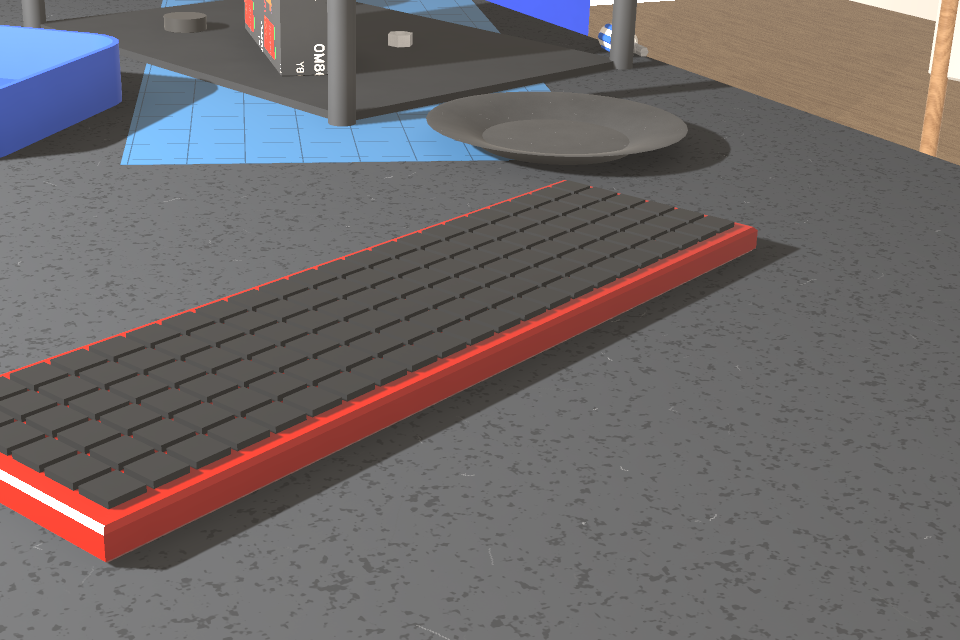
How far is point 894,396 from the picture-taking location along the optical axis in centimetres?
61.9

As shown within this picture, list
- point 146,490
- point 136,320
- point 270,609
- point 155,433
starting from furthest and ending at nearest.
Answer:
point 136,320
point 155,433
point 146,490
point 270,609

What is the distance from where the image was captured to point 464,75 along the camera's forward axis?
3.758 feet

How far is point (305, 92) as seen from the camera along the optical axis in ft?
3.527

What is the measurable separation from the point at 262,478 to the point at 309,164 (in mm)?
428

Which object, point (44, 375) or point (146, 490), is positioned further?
point (44, 375)

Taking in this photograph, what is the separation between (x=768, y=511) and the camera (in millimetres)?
523

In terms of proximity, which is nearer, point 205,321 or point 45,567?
point 45,567

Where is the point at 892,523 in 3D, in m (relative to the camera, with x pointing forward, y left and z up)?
(0.517, -0.147, -0.073)

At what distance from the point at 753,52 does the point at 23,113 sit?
5.075 m

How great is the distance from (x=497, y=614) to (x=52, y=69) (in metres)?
0.634

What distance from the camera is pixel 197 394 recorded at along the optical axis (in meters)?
0.561

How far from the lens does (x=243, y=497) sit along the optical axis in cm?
52.0

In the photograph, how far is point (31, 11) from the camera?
1277 mm

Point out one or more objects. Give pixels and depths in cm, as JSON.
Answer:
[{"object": "keyboard", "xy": [327, 358], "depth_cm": 59.5}, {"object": "nut", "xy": [400, 39], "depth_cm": 123.6}]

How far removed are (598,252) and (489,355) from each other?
0.137 meters

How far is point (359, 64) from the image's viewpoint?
46.10 inches

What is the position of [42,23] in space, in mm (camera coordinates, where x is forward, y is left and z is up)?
(1285, 388, 263)
